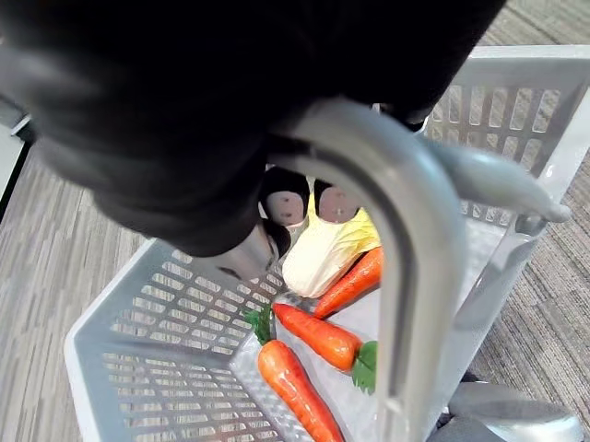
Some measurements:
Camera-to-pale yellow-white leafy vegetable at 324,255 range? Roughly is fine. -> approx. 33 centimeters
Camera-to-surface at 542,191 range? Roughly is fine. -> approx. 11 centimeters
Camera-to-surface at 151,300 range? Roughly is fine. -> approx. 25 centimeters
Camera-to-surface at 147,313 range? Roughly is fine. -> approx. 25 centimeters
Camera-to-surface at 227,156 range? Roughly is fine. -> approx. 6 centimeters
